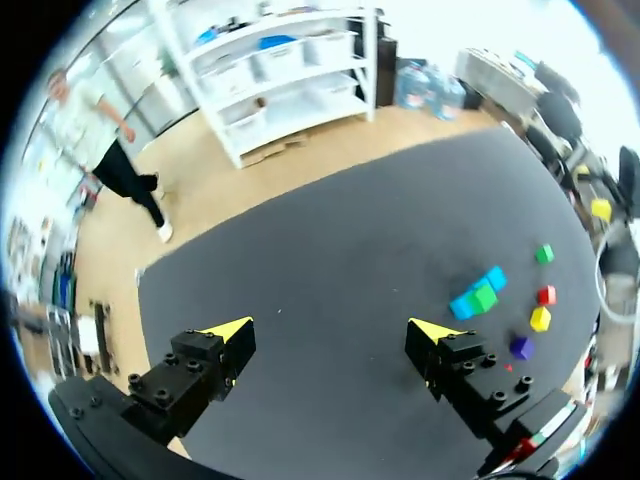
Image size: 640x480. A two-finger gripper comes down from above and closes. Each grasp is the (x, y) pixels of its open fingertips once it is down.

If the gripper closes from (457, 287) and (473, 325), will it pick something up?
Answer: Yes

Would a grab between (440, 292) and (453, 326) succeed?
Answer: No

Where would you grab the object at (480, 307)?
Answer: [[462, 285], [480, 317]]

